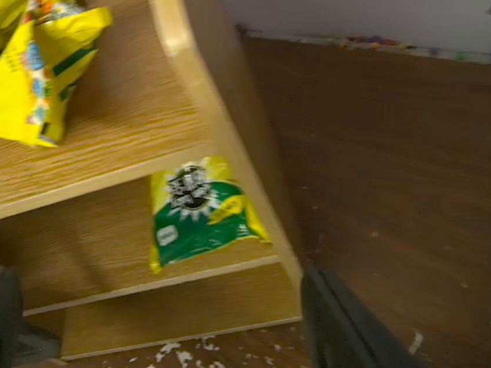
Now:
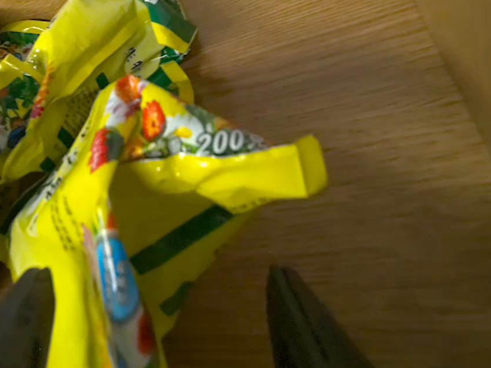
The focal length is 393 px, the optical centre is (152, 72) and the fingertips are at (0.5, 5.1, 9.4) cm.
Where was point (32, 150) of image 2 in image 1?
out of view
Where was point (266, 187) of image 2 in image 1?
[92, 25]
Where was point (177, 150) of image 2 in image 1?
[58, 16]
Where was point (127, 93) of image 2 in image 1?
out of view
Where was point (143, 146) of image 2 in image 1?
[44, 16]
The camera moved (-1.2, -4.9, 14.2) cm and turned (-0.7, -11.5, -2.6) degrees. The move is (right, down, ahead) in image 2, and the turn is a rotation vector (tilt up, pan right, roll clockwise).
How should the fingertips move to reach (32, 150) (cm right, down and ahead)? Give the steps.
Same point in image 1: out of view, so can't triangulate
Depth by eye ≈ 16.8 cm
Right of the camera ≈ -5.1 cm
Down from the camera ≈ 3.1 cm
From the fingertips = (right, down, depth) - fingertips = (-5.1, 3.1, 16.8) - (0.5, 5.1, 9.4) = (-5.6, -2.0, 7.4) cm
Is that point where the fingertips would close? no
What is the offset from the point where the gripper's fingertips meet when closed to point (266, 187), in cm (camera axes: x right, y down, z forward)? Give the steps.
Same point in image 1: (92, 25)
Lens distortion: small, but non-square pixels can throw off triangulation
Depth by eye ≈ 7.8 cm
Right of the camera ≈ 2.3 cm
Down from the camera ≈ 2.1 cm
From the fingertips = (right, down, depth) - fingertips = (2.3, 2.1, 7.8) - (0.5, 5.1, 9.4) = (1.8, -3.0, -1.6) cm
Is that point where the fingertips would close? no
